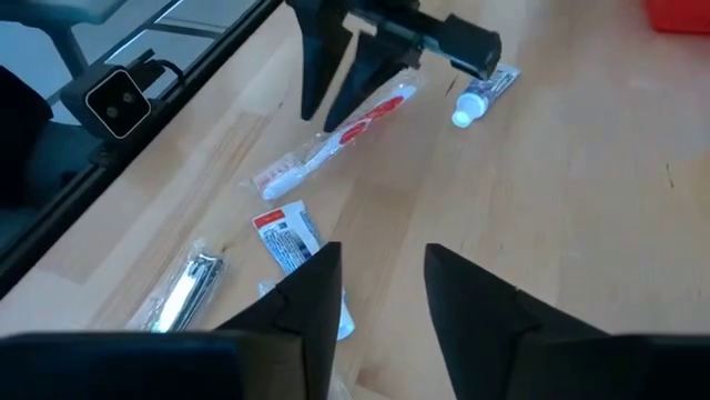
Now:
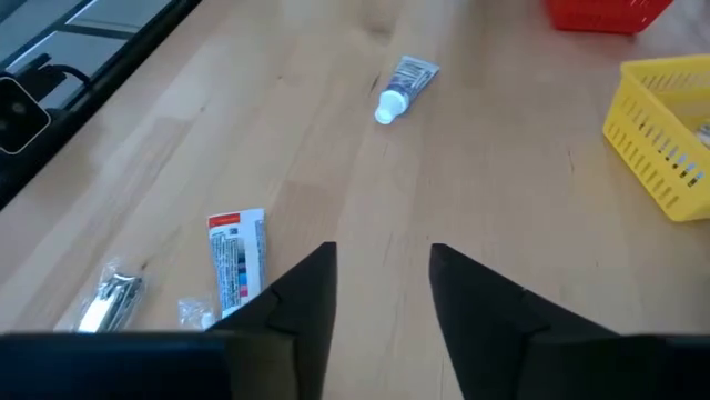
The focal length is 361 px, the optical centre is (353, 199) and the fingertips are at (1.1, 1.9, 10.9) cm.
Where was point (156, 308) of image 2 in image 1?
[236, 288]
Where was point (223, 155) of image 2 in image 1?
[299, 150]
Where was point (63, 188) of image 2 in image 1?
[157, 172]
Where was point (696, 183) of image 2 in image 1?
out of view
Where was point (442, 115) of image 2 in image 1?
[522, 120]
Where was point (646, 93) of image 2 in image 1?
out of view
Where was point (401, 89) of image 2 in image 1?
[480, 92]
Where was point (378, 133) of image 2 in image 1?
[455, 136]
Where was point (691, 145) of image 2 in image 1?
out of view
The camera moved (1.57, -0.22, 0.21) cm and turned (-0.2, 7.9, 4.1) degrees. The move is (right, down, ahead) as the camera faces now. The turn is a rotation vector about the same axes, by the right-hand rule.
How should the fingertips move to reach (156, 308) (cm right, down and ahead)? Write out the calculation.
Same point in image 1: (236, 288)
Lens distortion: small
Corrected for the turn = (236, 288) rotated by (0.2, -7.9, -4.1) degrees = (185, 302)
Parallax in x = 185 − 156 = 29 px
Pixels from centre = 185 − 353 = -168 px
Depth = (focal length × move right − pixels from centre × move ahead) ÷ parallax = (361 × 1.57 − (-168) × 0.21) ÷ 29 = (566.77 − (-35.28)) ÷ 29 = 602.05 ÷ 29 = 20.8 cm
Right of the camera ≈ -11.5 cm
Down from the camera ≈ 6.4 cm
Offset = (right, down, depth) − fingertips = (-11.5, 6.4, 20.8) − (1.1, 1.9, 10.9) = (-12.6, 4.5, 9.9) cm
Between the fingers? no
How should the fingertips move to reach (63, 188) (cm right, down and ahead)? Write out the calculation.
Same point in image 1: (157, 172)
Lens distortion: small, but there's too little parallax to triangulate reliably
Depth by eye ≈ 25.9 cm
Right of the camera ≈ -21.1 cm
Down from the camera ≈ -0.8 cm
Offset = (right, down, depth) − fingertips = (-21.1, -0.8, 25.9) − (1.1, 1.9, 10.9) = (-22.2, -2.7, 15.0) cm
Between the fingers? no
